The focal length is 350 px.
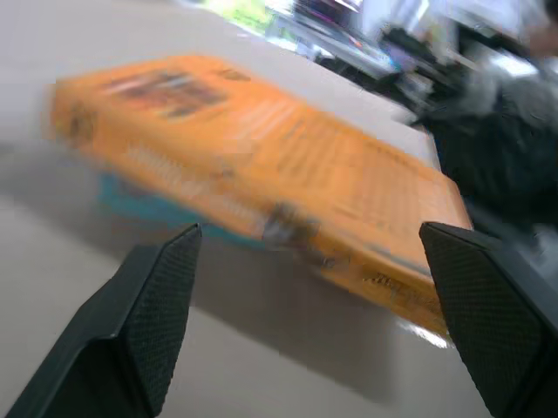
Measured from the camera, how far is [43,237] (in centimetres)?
14.2

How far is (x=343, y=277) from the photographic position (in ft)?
0.494

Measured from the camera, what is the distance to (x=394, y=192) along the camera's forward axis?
0.211 meters

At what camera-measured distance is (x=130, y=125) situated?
0.496 ft

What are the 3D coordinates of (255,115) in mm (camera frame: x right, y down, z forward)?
(-14, -60, 216)

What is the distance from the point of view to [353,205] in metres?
0.172

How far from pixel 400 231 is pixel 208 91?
0.142 m

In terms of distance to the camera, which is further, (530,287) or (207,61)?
(207,61)

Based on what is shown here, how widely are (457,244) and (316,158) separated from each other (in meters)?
0.127

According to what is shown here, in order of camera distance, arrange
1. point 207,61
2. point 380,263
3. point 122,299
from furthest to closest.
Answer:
point 207,61 > point 380,263 > point 122,299

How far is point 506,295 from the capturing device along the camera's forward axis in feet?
0.213

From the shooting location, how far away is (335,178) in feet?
0.627

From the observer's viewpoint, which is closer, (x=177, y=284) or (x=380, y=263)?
(x=177, y=284)

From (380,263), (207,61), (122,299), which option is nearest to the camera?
(122,299)

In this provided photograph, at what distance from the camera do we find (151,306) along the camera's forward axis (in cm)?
6.6

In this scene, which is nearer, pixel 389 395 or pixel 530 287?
pixel 530 287

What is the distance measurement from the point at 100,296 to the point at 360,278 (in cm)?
11.0

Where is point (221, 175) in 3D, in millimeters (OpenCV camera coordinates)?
(-24, -15, 143)

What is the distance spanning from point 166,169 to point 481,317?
127 mm

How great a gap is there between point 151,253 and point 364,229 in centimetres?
10.5

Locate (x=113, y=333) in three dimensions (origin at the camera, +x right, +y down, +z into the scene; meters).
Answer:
(-0.027, 0.020, 0.056)

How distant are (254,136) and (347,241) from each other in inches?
3.22

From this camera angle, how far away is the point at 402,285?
145 millimetres
